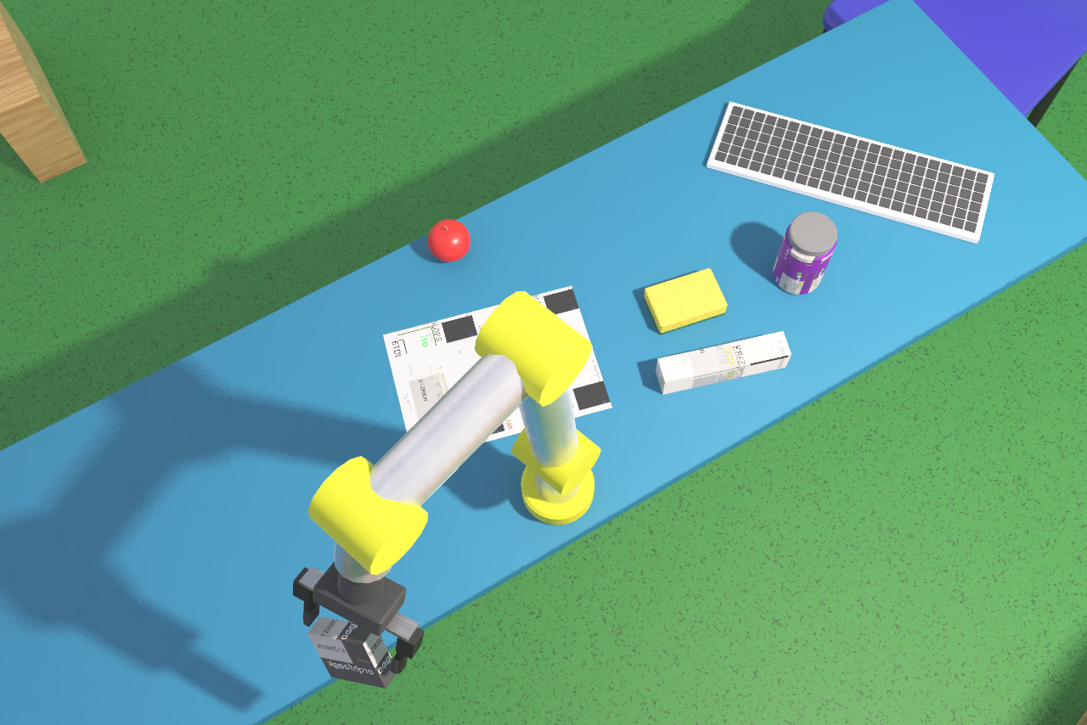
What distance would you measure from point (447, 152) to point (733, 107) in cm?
99.7

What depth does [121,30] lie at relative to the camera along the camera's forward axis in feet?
9.104

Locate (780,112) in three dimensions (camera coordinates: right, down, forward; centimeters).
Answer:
(39.1, -41.3, 177.4)

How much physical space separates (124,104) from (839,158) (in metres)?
1.823

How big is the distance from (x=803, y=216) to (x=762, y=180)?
18.9 centimetres

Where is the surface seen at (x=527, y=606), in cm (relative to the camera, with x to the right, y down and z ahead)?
(-3.1, 48.6, 213.7)

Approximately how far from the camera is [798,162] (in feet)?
5.627

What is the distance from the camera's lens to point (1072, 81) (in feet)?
8.630

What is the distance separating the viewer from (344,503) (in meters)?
0.998

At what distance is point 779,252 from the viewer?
159.8 cm

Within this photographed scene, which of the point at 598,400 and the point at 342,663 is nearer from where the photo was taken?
the point at 342,663

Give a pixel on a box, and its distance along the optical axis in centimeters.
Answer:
(723, 362), 154.0 centimeters

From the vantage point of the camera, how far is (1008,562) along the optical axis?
7.049 ft

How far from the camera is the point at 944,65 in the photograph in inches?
71.06

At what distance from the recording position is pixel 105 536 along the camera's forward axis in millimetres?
1506

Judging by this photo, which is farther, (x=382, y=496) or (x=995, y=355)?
(x=995, y=355)

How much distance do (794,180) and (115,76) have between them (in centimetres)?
184.2
